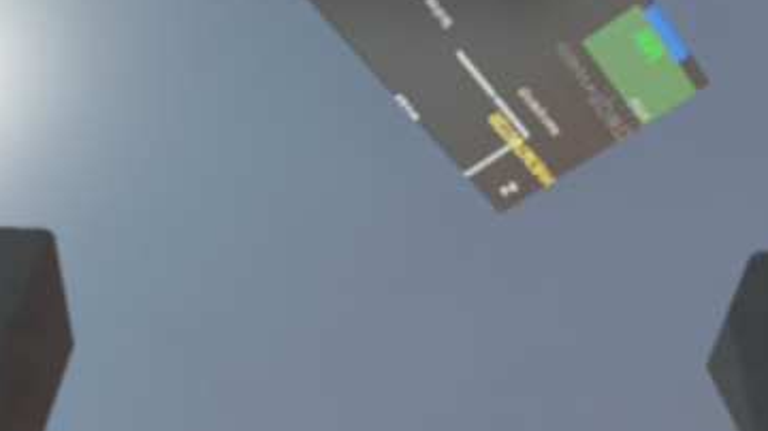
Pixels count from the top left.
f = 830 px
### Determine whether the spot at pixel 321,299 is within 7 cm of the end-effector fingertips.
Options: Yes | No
No

